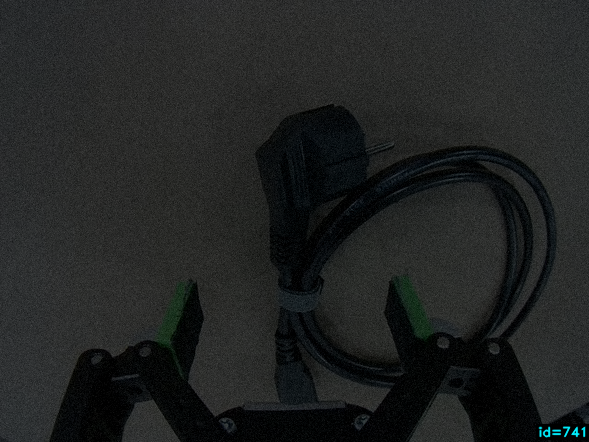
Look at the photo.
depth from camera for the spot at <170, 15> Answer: 0.120 metres
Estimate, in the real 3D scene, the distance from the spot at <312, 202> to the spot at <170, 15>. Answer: 0.105 metres
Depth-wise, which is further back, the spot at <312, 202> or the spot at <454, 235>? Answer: The spot at <454, 235>
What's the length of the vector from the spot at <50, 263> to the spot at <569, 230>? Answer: 0.332 metres
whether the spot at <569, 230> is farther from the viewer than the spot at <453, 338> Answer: Yes
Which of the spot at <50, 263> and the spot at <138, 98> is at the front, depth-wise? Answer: The spot at <138, 98>
